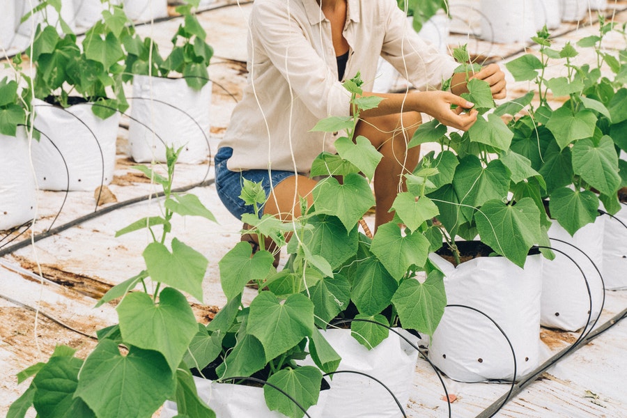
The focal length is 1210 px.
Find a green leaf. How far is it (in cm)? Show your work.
Location: (158, 323)
Opposite edges: (119, 304), (191, 340)
Size in pixels = √((191 - 119)² + (340 - 304)²) = 80 px
True size ≈ 15.7 cm
Distance from the camera = focal length · true size / size in pixels = 1210 · 15.7 / 80 = 237.5 cm
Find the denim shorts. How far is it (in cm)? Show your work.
Location: (235, 182)
Opposite edges: (215, 178), (293, 175)
Size in pixels = √((293 - 215)² + (178 - 175)²) = 78 px
True size ≈ 22.7 cm
Distance from the camera = focal length · true size / size in pixels = 1210 · 22.7 / 78 = 352.1 cm
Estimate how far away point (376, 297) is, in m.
2.848
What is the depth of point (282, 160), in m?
3.449
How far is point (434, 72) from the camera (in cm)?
339.1
